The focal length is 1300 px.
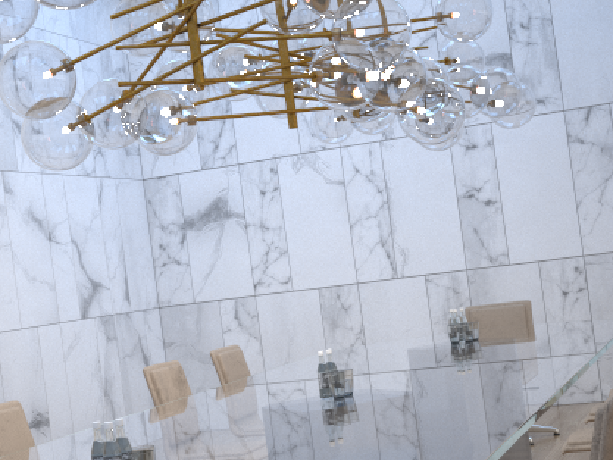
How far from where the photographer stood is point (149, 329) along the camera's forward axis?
483 inches

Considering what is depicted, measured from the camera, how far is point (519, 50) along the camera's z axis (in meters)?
11.5

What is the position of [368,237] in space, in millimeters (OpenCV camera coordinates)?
(553, 68, 11909)

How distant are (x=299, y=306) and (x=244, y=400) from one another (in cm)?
588

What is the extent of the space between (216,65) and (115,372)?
561 cm

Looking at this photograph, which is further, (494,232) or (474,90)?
(494,232)

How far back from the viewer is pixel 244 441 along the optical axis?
4.64 m

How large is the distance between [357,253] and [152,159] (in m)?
2.24

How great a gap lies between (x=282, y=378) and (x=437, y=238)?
466 cm

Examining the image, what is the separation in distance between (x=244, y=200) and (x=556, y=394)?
7.50m

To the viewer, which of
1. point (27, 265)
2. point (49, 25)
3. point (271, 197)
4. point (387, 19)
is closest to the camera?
point (387, 19)

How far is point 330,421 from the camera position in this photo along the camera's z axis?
4.97m

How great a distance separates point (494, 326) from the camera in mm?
9936

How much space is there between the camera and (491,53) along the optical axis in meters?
11.6

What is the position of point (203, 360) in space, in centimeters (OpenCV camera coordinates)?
(-99, 125, 1241)

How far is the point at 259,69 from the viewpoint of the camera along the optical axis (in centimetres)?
647

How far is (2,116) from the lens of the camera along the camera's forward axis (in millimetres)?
10211

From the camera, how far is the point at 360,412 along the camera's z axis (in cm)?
514

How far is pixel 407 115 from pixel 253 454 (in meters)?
1.83

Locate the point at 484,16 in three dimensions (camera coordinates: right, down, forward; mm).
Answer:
(860, -1037, 6470)

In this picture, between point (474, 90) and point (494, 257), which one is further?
point (494, 257)

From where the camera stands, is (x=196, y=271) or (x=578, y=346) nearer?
(x=578, y=346)

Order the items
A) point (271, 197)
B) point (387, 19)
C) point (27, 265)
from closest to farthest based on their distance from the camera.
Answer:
point (387, 19) → point (27, 265) → point (271, 197)
